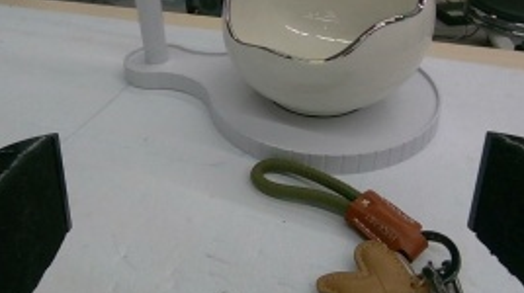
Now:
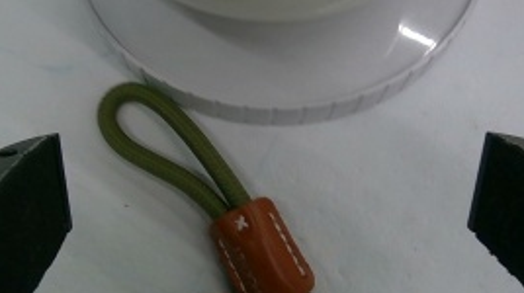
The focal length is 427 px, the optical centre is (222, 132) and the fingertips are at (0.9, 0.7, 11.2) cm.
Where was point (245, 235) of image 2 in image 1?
[371, 205]
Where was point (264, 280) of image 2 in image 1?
[393, 226]
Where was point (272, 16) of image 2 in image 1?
[343, 105]
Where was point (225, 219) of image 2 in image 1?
[354, 204]
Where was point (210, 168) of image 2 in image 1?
[331, 186]
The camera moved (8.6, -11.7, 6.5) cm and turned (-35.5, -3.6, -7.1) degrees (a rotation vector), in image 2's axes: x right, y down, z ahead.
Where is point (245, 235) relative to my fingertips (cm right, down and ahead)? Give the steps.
Match in image 1: (371, 205)
Lens distortion: small
Corrected for the turn = (371, 205) rotated by (35.5, 3.6, 7.1) degrees = (423, -52)
Disparity in y = -52 - 235 = -287 px
Pixels from centre = -52 - 132 = -184 px
Depth = (focal length * move down - pixels from centre * move ahead) / disparity = (427 * (-11.7) - (-184) * 6.5) / (-287) = (-4995.9 - (-1196)) / (-287) = -3799.9 / (-287) = 13.2 cm
Right of the camera = (x - centre x) * depth / focal length = (245 - 222) * 13.2 / 427 = 0.7 cm
Down from the camera = (y - centre y) * depth / focal length = (235 - 132) * 13.2 / 427 = 3.2 cm
Offset = (right, down, depth) - fingertips = (0.7, 3.2, 13.2) - (0.9, 0.7, 11.2) = (-0.2, 2.5, 2.0) cm
Is that point where the fingertips would close? no
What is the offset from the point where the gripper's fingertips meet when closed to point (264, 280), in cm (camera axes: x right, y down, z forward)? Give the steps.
Match in image 1: (393, 226)
Lens distortion: small
Corrected for the turn = (393, 226) rotated by (35.5, 3.6, 7.1) degrees = (438, -25)
Disparity in y = -25 - 280 = -305 px
Pixels from centre = -25 - 132 = -157 px
Depth = (focal length * move down - pixels from centre * move ahead) / disparity = (427 * (-11.7) - (-157) * 6.5) / (-305) = (-4995.9 - (-1020.5)) / (-305) = -3975.4 / (-305) = 13.0 cm
Right of the camera = (x - centre x) * depth / focal length = (264 - 222) * 13.0 / 427 = 1.3 cm
Down from the camera = (y - centre y) * depth / focal length = (280 - 132) * 13.0 / 427 = 4.5 cm
Offset = (right, down, depth) - fingertips = (1.3, 4.5, 13.0) - (0.9, 0.7, 11.2) = (0.4, 3.8, 1.8) cm
Is that point where the fingertips would close? no
